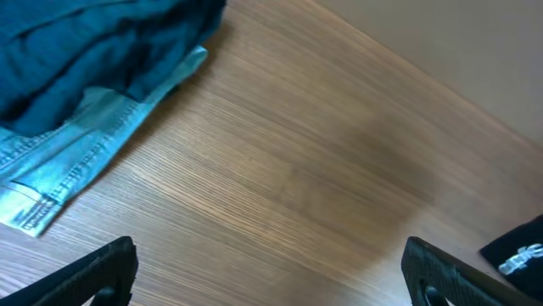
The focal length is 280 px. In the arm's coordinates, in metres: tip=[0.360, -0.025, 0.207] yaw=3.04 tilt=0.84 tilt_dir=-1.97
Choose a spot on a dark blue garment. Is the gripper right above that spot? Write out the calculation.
Dark blue garment: at (80, 43)
Where the gripper would land: (207, 249)
Offset right in the picture ≈ -0.121 m
Offset up in the picture ≈ 0.152 m
Picture right, in the arm's axes = (cos(yaw), sin(yaw)) = (cos(3.04), sin(3.04)) = (-0.995, 0.101)
Picture up, in the arm's axes = (-sin(yaw), cos(yaw)) = (-0.101, -0.995)
Move = offset right × picture right + offset up × picture up = -0.121 × (-0.995, 0.101) + 0.152 × (-0.101, -0.995) = (0.105, -0.163) m
Goal = tip + move = (0.360, -0.025) + (0.105, -0.163) = (0.465, -0.188) m
Length of the move = √(0.105² + (-0.163)²) = 0.194 m
Lined up (within 0.02 m)? 0.194 ≥ 0.02, so no
